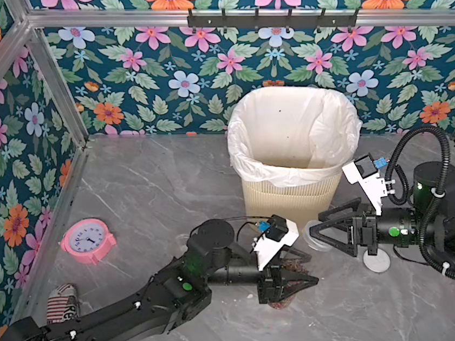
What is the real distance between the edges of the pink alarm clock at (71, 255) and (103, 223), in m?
0.103
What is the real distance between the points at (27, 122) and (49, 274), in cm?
38.2
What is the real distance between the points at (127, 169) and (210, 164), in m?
0.240
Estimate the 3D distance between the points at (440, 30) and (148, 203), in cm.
87.4
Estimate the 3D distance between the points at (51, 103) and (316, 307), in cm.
89.0
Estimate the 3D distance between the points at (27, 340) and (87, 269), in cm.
54.4
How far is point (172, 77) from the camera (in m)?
1.097
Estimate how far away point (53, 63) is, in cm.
105.2
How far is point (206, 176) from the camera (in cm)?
113.2
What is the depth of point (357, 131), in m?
0.841
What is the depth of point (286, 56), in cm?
105.3
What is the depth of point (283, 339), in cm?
85.6
